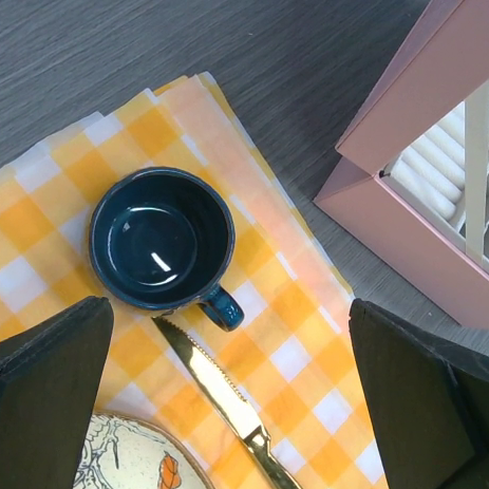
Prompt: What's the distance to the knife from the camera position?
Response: 11.0 inches

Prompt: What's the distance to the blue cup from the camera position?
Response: 10.7 inches

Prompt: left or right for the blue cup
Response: left

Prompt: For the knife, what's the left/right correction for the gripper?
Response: right by 0.2 inches

